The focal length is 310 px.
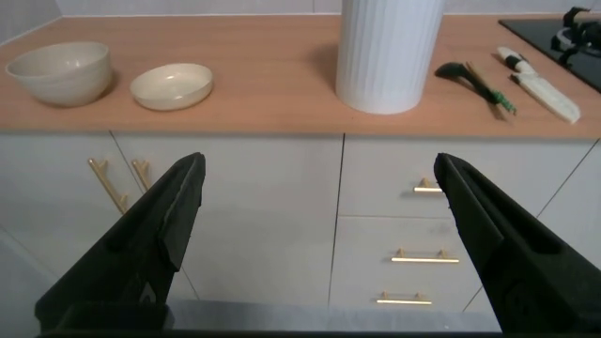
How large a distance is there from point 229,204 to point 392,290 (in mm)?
504

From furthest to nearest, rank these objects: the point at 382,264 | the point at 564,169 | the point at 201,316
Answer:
1. the point at 201,316
2. the point at 382,264
3. the point at 564,169

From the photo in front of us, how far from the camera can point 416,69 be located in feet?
1.391

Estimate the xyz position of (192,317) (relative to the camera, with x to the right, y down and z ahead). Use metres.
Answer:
(-0.354, 0.487, 0.998)

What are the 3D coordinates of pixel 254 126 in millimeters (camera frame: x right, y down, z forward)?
(-66, -62, 449)

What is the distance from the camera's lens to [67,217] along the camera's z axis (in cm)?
67.9

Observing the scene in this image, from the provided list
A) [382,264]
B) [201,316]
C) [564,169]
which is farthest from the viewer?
[201,316]

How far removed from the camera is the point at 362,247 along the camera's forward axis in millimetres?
679

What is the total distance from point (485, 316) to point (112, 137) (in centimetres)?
108.5

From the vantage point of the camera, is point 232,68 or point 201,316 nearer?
point 232,68

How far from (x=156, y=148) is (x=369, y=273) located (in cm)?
55.9

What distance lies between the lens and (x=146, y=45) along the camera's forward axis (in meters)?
0.713

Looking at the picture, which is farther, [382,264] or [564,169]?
[382,264]

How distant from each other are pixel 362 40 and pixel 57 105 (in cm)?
49.7

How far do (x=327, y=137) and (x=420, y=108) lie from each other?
0.493ft

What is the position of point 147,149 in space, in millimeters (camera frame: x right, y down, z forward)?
(-259, -33, 520)

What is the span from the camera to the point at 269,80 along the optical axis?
0.553m

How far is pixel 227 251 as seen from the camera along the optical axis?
0.733 m

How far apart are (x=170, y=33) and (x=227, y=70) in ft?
1.050

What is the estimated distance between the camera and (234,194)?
0.584 meters

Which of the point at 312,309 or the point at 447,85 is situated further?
the point at 312,309

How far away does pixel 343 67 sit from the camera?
1.514 feet

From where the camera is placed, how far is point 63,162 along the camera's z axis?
0.553 m
